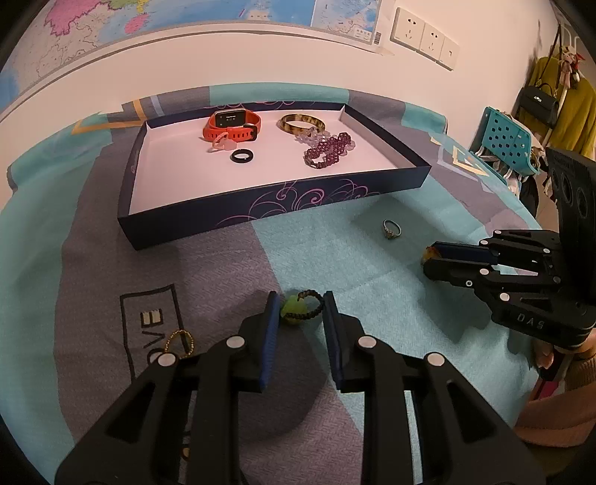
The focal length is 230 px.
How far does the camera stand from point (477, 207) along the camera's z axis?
24.6cm

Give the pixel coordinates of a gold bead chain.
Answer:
[179, 341]

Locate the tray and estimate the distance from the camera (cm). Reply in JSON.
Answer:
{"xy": [261, 209], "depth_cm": 16.2}

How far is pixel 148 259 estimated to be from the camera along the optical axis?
5.13 inches

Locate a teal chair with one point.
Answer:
(503, 142)

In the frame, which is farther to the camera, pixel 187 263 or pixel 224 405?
pixel 187 263

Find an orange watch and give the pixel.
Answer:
(233, 125)

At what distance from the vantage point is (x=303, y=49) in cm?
28.7

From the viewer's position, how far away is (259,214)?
16.5 centimetres

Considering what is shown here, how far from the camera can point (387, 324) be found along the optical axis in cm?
12.9

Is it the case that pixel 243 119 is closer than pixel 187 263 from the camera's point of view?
No

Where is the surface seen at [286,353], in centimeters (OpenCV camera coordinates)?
(-0.7, 6.0, 11.1)

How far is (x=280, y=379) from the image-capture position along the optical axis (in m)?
0.101

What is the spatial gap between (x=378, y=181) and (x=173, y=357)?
7.92 inches

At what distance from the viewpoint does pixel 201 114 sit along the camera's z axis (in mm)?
239

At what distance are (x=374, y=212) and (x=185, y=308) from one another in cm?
16.8

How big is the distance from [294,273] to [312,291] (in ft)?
0.072

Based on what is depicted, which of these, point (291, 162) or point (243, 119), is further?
point (243, 119)

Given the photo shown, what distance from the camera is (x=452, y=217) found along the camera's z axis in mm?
217

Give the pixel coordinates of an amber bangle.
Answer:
(302, 123)

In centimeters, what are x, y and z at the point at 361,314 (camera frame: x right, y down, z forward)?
(3.8, 4.5, 13.2)

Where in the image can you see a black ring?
(242, 156)

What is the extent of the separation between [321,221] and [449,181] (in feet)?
0.780
